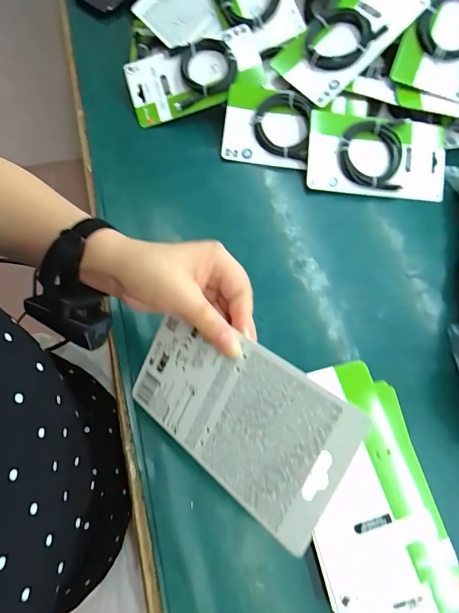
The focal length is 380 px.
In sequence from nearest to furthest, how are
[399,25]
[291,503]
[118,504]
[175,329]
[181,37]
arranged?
[291,503], [175,329], [118,504], [399,25], [181,37]

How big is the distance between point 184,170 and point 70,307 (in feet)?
0.878

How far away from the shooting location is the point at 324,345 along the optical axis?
40.2 centimetres

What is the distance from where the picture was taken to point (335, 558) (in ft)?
0.996

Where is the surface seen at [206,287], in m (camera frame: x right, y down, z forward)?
(-0.018, -0.015, 0.296)

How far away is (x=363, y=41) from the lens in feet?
1.482

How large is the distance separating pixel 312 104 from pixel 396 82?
12.2 cm

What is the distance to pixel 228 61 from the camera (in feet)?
1.591

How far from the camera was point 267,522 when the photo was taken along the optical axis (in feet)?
0.811

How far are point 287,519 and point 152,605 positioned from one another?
5.75 inches

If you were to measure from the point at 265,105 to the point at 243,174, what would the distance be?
9.5 centimetres

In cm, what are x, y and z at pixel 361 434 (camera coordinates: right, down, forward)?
(7.8, 7.6, 22.5)

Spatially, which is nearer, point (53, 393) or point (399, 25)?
point (53, 393)

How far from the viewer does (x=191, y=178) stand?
1.564 ft

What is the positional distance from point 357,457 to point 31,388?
0.265 m

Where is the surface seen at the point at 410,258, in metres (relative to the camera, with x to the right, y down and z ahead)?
(0.218, -0.058, 0.455)

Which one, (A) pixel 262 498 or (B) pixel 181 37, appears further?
(B) pixel 181 37

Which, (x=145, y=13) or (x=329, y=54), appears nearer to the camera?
(x=329, y=54)

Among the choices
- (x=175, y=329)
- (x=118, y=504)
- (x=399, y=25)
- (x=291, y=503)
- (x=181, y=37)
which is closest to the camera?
(x=291, y=503)

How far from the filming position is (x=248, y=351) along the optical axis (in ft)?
0.892

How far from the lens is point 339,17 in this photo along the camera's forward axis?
48.1 centimetres

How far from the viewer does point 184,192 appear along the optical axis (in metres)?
0.470

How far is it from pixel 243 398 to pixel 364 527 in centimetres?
16.0
